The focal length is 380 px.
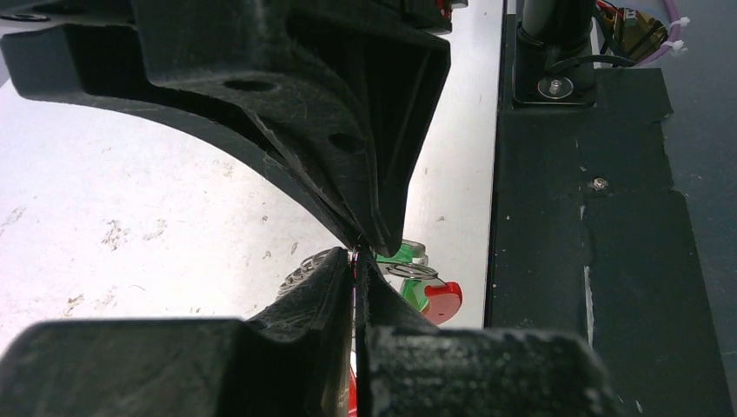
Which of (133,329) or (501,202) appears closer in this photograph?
(133,329)

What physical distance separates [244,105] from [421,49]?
5.2 centimetres

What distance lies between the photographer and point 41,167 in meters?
0.44

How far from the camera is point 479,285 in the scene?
27.4 cm

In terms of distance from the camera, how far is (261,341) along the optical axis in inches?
1.56

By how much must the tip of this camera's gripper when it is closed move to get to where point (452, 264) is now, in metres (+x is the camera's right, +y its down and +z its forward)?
(0.070, 0.022, 0.136)

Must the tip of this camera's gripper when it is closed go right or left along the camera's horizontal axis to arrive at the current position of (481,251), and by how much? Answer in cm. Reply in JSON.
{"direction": "right", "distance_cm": 9.3}

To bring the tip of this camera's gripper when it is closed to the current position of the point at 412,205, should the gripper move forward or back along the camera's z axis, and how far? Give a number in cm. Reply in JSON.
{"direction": "forward", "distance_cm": 16.9}

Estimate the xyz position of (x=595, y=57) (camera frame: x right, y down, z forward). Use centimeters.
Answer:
(20.9, -14.2, 33.9)

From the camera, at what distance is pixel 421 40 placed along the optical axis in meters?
0.09

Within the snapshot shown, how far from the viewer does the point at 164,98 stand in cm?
6.9

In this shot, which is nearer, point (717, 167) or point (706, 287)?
point (706, 287)

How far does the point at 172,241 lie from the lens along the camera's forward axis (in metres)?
0.35

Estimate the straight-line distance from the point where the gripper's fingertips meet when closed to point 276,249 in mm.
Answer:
186

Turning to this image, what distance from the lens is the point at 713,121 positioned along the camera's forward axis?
304 millimetres

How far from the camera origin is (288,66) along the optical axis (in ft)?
0.16

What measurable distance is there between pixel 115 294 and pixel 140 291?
0.083 feet

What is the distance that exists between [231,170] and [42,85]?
1.067 ft

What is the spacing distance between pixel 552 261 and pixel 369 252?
19.3 centimetres

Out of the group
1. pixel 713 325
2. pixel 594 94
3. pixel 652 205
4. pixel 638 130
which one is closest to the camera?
pixel 713 325

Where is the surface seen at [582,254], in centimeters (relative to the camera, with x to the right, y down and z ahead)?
(15.6, 3.0, 27.0)

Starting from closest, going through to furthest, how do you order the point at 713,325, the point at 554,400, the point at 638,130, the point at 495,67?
the point at 554,400
the point at 713,325
the point at 638,130
the point at 495,67

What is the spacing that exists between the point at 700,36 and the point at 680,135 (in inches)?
4.97

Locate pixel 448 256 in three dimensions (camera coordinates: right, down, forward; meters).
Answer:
(0.063, 0.034, 0.290)

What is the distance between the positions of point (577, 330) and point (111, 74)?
27.8 cm

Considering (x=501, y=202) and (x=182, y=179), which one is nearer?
(x=501, y=202)

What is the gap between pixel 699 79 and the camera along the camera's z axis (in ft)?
1.07
